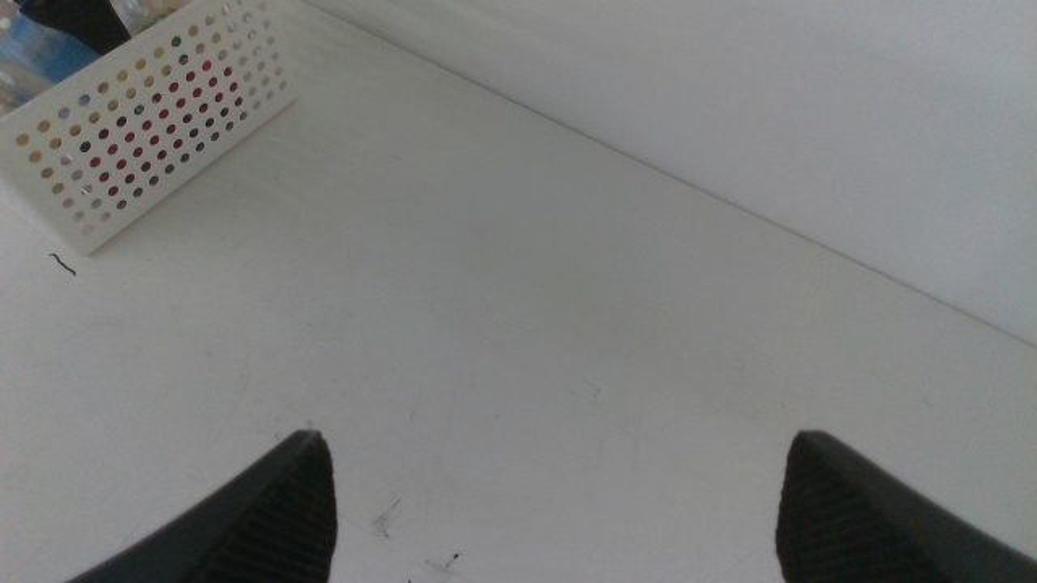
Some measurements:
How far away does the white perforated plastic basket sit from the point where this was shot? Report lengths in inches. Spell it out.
Twenty-one inches
